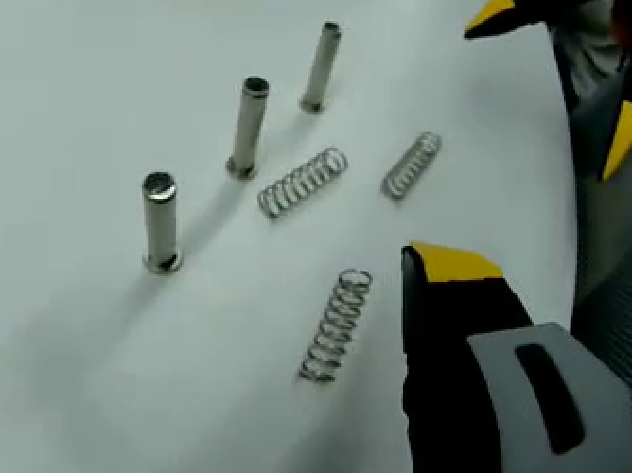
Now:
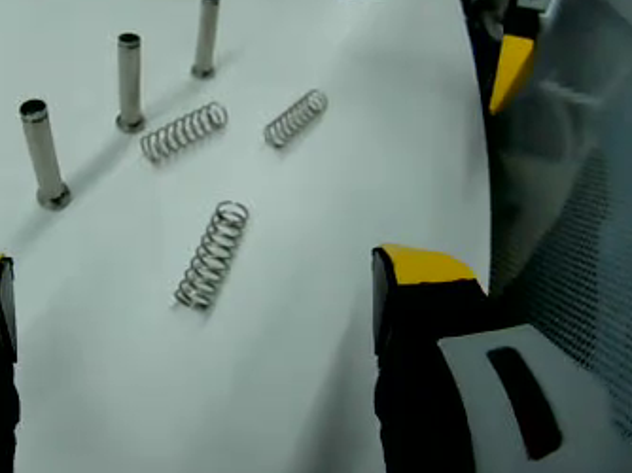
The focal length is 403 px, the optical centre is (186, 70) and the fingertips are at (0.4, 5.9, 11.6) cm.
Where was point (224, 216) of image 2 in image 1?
[348, 286]
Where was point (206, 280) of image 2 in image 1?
[330, 352]
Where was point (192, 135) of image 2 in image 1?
[311, 186]
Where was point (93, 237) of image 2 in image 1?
[210, 304]
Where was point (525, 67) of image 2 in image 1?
out of view
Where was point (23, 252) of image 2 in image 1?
[134, 318]
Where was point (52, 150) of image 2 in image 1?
[172, 225]
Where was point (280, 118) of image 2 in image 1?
[398, 165]
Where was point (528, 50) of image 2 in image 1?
out of view
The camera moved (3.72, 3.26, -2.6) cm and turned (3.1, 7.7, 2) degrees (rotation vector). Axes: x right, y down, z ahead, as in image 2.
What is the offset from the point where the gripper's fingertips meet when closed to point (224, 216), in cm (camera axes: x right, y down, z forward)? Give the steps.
Same point in image 1: (348, 286)
Lens distortion: too large to triangulate
Estimated depth ~ 18.2 cm
Right of the camera ~ 1.8 cm
Down from the camera ~ 7.0 cm
Offset = (right, down, depth) - fingertips = (1.8, 7.0, 18.2) - (0.4, 5.9, 11.6) = (1.4, 1.1, 6.6) cm
Between the fingers? no
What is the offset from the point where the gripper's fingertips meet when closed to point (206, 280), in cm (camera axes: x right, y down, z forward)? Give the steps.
Same point in image 1: (330, 352)
Lens distortion: too large to triangulate
Estimated depth ~ 15.7 cm
Right of the camera ~ 0.8 cm
Down from the camera ~ 9.1 cm
Offset = (right, down, depth) - fingertips = (0.8, 9.1, 15.7) - (0.4, 5.9, 11.6) = (0.4, 3.2, 4.1) cm
Between the fingers? no
